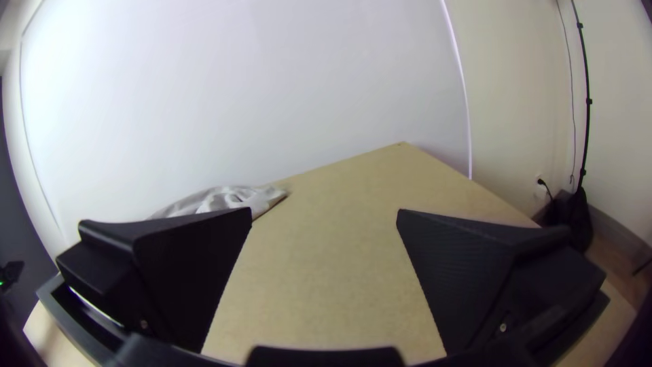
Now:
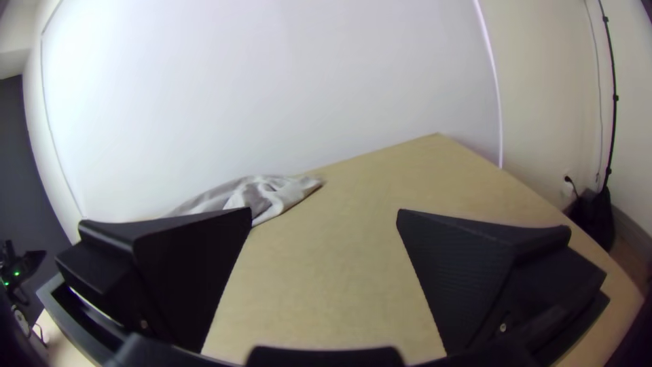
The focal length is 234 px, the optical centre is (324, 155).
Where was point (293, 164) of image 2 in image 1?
[260, 175]
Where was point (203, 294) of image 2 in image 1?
on the gripper
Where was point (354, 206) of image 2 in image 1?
[318, 216]
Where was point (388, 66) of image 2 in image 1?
[354, 76]
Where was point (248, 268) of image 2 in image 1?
hidden
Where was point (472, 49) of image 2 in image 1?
[440, 58]
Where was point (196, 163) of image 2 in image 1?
[165, 174]
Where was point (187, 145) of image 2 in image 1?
[156, 155]
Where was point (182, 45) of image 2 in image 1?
[152, 53]
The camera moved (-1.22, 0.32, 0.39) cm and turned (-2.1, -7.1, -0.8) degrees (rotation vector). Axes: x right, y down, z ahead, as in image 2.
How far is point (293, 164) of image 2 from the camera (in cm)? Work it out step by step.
Match in image 1: (260, 175)
Lens distortion: small
Without the rotation = (260, 175) rotated by (2.1, 7.1, 0.8) degrees = (290, 165)
Disparity in x = 290 − 293 = -3 px, too small to triangulate
Estimated depth ≈ 59.4 cm
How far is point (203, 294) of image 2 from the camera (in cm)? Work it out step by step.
Match in image 1: it moves with the camera, so can't triangulate
Estimated depth ≈ 6.0 cm
